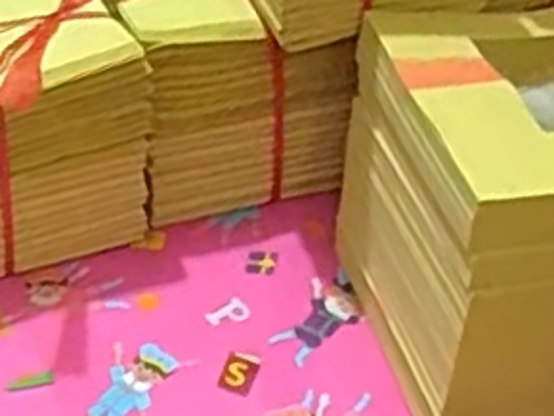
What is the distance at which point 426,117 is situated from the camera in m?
0.55

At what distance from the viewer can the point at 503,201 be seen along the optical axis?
1.664ft

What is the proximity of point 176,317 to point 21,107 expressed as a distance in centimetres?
15.1

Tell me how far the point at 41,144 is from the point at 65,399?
5.45 inches

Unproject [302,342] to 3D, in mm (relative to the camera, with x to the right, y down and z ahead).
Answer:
(14, 76, 646)

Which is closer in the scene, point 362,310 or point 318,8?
point 318,8

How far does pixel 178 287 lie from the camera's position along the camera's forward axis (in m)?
0.67

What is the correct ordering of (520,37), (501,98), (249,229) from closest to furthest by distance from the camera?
(501,98)
(520,37)
(249,229)

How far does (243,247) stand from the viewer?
0.69 metres

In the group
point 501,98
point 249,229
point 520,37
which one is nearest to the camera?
point 501,98

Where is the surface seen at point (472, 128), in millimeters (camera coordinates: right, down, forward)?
(93, -38, 549)

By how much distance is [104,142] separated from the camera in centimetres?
62.8

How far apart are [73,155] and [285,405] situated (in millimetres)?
179

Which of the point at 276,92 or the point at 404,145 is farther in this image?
the point at 276,92

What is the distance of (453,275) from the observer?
53.9 centimetres

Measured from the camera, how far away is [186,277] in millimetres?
672

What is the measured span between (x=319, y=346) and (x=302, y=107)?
0.473 feet

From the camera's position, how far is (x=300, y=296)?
668 mm

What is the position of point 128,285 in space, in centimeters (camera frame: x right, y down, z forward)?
(-8.7, 4.5, 66.2)

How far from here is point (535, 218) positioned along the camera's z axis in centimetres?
51.9

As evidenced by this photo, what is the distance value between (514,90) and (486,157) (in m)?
0.06

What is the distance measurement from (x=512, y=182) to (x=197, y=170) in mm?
227

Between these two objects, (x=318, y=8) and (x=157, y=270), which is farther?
(x=157, y=270)
